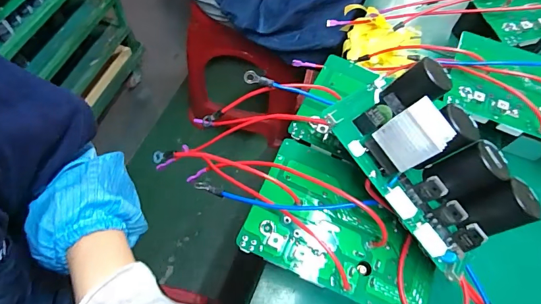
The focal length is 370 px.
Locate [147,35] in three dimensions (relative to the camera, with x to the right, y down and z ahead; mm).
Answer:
(-663, -629, 1943)

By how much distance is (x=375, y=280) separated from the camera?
0.304 m

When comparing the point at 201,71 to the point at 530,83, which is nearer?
the point at 530,83

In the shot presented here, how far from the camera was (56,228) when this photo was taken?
0.936 feet

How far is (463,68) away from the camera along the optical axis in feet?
1.297

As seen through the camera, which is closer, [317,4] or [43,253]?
[43,253]

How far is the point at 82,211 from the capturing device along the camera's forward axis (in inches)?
11.66

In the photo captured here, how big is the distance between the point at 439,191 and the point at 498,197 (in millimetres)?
47

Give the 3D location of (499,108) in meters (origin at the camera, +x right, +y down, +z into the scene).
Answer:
(0.234, -0.045, 0.383)

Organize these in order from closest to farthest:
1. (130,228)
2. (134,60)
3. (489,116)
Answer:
(130,228), (489,116), (134,60)

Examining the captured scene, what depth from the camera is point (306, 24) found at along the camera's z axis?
693 mm

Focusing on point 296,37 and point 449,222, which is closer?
point 449,222

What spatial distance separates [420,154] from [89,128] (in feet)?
0.931

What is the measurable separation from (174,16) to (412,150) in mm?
1866

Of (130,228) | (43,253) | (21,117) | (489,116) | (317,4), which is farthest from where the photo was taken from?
(317,4)

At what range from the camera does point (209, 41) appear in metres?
0.939

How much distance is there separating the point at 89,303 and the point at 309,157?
0.693ft

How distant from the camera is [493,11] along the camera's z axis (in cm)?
44.0

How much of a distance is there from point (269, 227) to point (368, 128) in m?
0.116

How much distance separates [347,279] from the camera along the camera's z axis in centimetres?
30.2

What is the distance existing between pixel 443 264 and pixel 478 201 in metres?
0.059

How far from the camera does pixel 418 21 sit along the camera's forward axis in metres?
0.492

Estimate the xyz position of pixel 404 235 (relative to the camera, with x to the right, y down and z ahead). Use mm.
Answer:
(113, 70, 319)
